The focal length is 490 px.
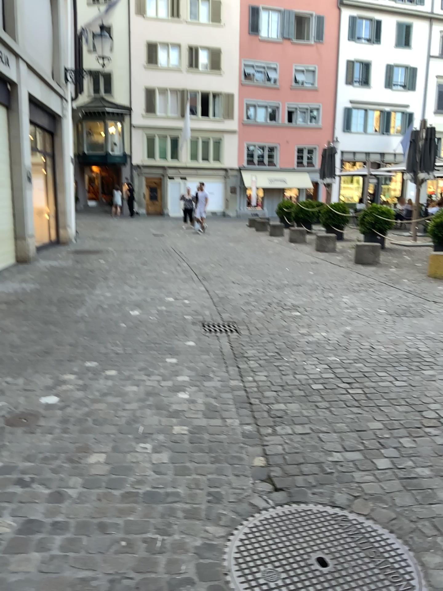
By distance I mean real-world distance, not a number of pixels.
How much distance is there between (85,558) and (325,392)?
2021mm

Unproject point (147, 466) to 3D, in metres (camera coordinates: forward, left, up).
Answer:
(2.40, 0.36, -0.87)

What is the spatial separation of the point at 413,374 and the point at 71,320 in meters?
3.19

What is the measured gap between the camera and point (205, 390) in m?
3.42

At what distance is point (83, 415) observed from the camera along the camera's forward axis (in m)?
2.92

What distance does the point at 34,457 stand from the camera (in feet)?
8.01

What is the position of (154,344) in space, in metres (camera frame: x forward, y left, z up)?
(4.39, 0.59, -0.49)

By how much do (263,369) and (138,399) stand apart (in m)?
1.08

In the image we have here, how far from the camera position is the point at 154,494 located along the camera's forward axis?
2.18 m

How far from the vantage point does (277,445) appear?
8.72 feet

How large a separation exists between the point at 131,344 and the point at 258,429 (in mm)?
1850

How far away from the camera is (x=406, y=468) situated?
2.39 m

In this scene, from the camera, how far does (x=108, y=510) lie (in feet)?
6.72

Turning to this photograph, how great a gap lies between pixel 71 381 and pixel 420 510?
2.36 meters

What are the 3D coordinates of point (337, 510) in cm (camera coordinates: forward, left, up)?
(211, -50, -95)

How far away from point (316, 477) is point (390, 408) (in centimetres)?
97

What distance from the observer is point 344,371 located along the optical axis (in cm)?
376

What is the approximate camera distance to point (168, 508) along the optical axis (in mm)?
2092
